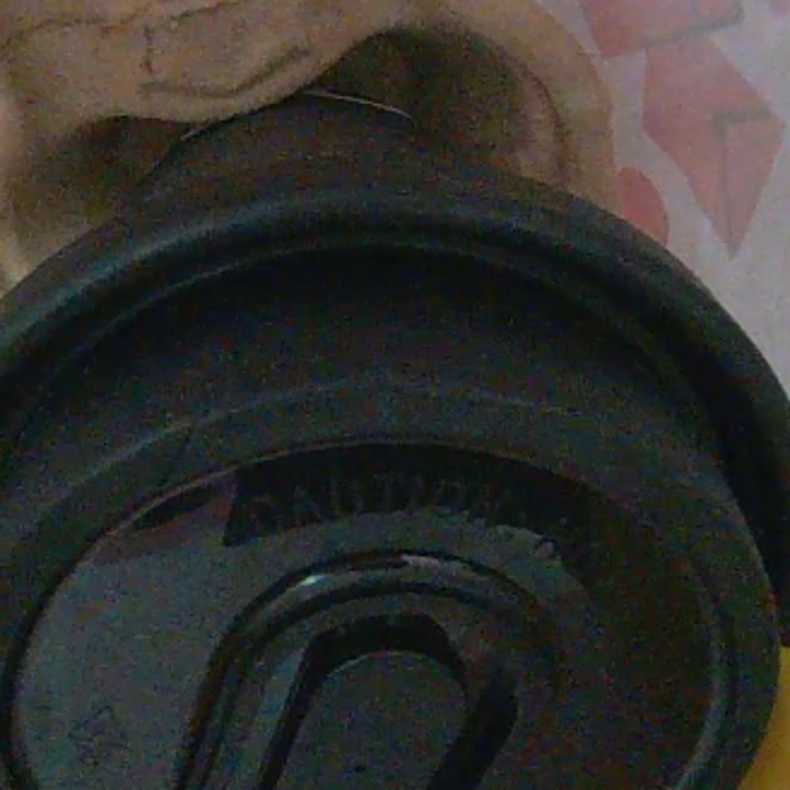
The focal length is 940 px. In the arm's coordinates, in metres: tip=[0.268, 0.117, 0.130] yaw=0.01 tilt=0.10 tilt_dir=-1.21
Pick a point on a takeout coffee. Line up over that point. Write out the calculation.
Takeout coffee: at (345, 492)
Going straight down, the gripper lands at: (310, 701)
Offset right in the image ≈ 0.002 m
Offset up in the image ≈ 0.033 m
Image right, in the arm's axes = (cos(yaw), sin(yaw)) = (cos(0.01), sin(0.01)) = (1.000, 0.010)
Image up, in the arm's axes = (-sin(yaw), cos(yaw)) = (-0.010, 1.000)
Move = offset right * image right + offset up * image up = 0.002 * (1.000, 0.010) + 0.033 * (-0.010, 1.000) = (0.002, 0.033) m
Goal = tip + move = (0.268, 0.117) + (0.002, 0.033) = (0.270, 0.150) m
Length of the move = sqrt(0.002^2 + 0.033^2) = 0.033 m
Lined up before moving (within 0.02 m)? 0.033 >= 0.02, so no
